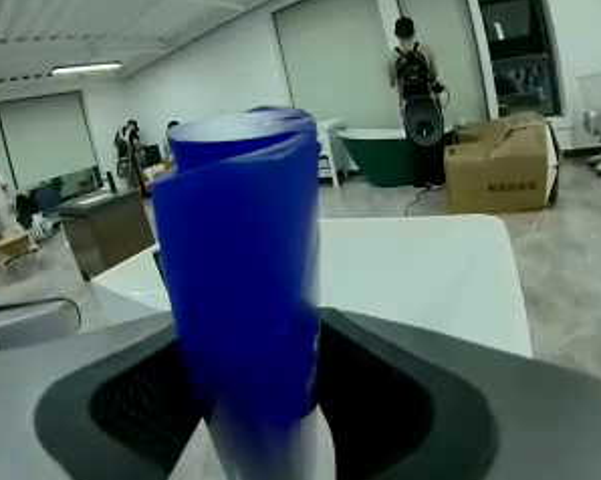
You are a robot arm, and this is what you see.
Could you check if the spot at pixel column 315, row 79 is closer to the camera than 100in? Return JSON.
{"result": false}

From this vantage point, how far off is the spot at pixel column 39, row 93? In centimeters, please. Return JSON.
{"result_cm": 389.4}

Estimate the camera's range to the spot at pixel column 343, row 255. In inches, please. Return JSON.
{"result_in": 41.2}

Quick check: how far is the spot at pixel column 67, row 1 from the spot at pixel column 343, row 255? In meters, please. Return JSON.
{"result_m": 3.824}

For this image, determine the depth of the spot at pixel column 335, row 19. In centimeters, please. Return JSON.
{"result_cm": 327.9}

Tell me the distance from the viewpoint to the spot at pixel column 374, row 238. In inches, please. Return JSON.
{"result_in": 43.3}

